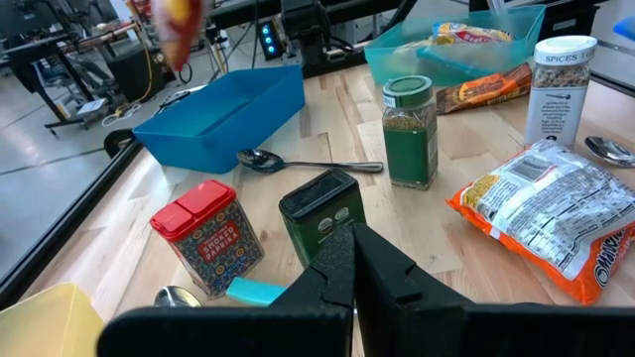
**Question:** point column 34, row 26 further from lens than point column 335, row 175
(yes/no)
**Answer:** Yes

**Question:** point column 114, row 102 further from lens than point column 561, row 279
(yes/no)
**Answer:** Yes

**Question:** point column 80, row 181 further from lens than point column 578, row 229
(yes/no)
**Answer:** Yes

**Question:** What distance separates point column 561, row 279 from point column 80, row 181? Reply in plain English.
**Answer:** The distance from point column 561, row 279 to point column 80, row 181 is 278.3 cm.

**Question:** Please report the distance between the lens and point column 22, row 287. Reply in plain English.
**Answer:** Measured from the camera, point column 22, row 287 is 35.4 cm away.

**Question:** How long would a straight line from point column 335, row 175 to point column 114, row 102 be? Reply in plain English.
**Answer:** Point column 335, row 175 and point column 114, row 102 are 397.7 cm apart.

